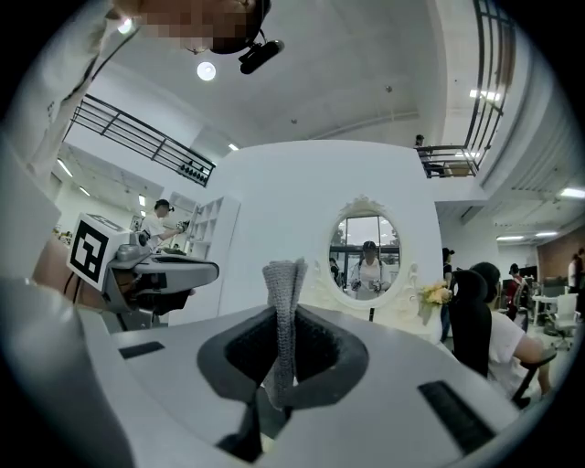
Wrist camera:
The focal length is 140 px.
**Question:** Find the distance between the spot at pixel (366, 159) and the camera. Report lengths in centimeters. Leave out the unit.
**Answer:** 97

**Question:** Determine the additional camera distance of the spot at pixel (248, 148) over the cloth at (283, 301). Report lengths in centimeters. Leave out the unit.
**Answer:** 235

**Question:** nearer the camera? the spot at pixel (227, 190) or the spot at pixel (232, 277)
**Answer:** spot at pixel (232, 277)

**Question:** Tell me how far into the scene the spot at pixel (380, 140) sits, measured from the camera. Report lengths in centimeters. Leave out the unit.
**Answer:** 377

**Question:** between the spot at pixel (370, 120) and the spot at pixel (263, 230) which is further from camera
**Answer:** spot at pixel (370, 120)

